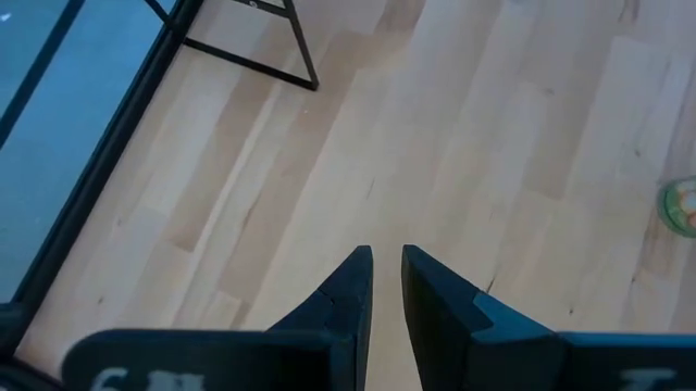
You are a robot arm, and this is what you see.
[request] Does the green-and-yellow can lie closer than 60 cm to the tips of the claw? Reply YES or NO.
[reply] YES
